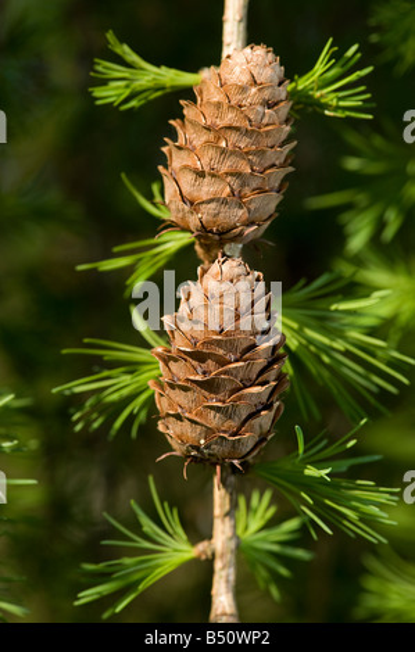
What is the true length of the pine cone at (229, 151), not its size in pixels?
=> approximately 36 millimetres
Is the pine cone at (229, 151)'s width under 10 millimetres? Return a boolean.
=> false
